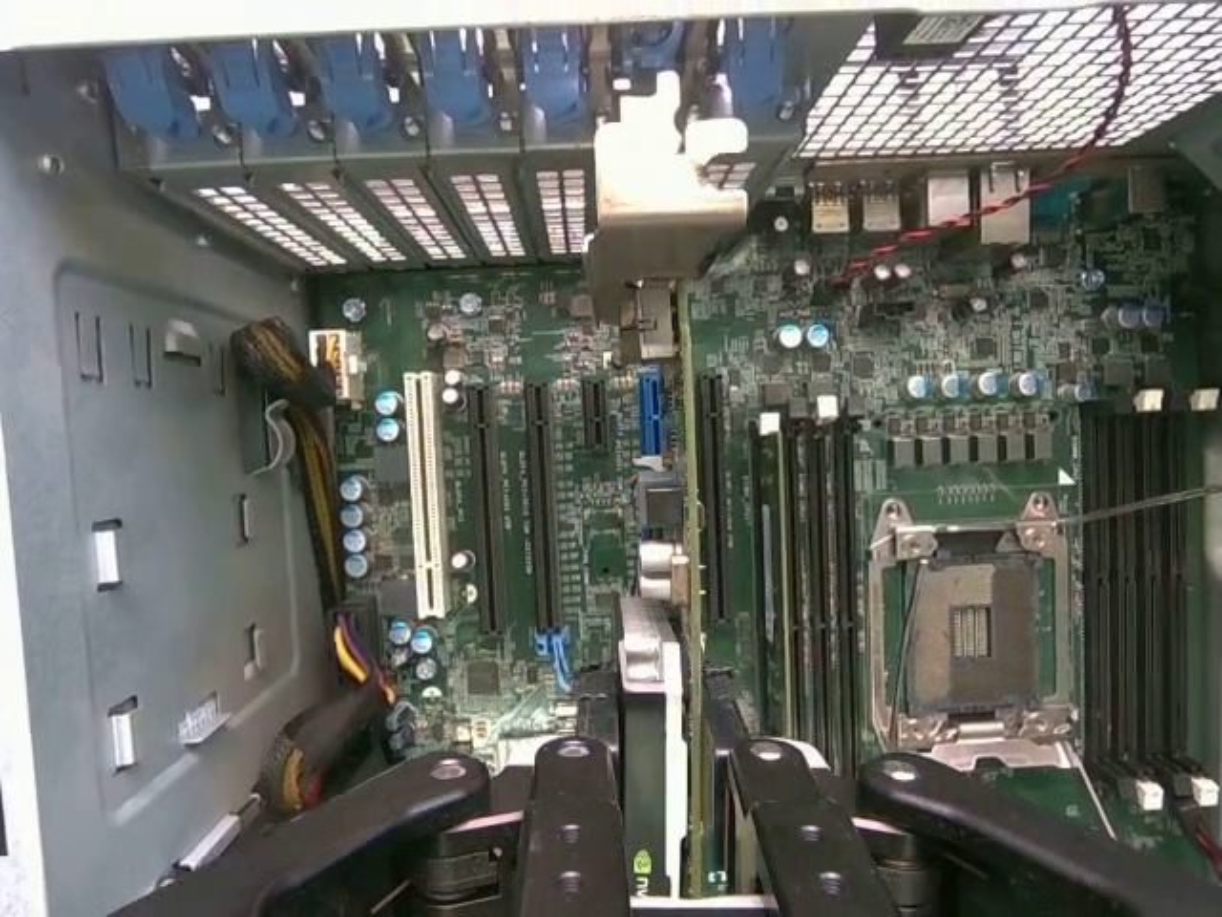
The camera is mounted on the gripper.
How far into the scene is the empty CPU socket, counting from the camera in millimeters?
Answer: 279
What's the minimum gripper opening that fits around the empty CPU socket in millimeters?
Answer: 76
Measure the straight-line distance from the motherboard at (x=556, y=478) to the empty CPU socket at (x=972, y=631). Give it in millimeters.
Answer: 165
Estimate how far from the lens the motherboard is. Give it in millimeters.
Answer: 273
